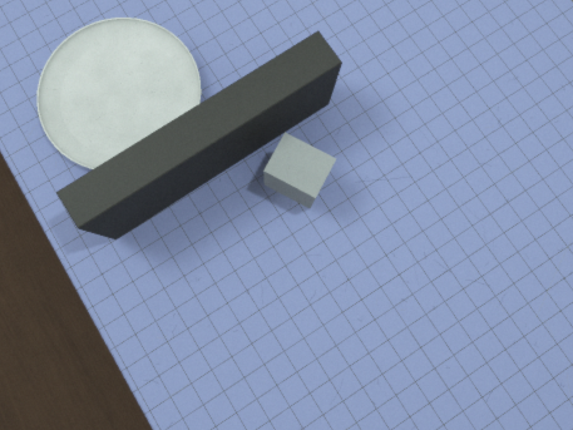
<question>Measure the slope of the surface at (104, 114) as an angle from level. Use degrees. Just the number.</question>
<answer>0</answer>
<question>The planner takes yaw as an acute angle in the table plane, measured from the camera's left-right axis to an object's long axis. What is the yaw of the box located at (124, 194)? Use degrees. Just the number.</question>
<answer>34</answer>
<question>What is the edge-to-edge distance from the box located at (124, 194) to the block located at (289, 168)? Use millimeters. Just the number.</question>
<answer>14</answer>
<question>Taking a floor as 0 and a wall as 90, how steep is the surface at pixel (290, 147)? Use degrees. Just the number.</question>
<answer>0</answer>
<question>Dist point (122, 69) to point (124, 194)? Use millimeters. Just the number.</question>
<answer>167</answer>
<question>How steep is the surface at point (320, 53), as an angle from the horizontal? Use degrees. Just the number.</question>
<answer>0</answer>
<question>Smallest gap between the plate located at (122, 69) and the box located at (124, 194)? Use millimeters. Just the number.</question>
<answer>6</answer>
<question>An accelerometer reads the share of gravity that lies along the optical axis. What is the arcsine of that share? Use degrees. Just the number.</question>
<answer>82</answer>
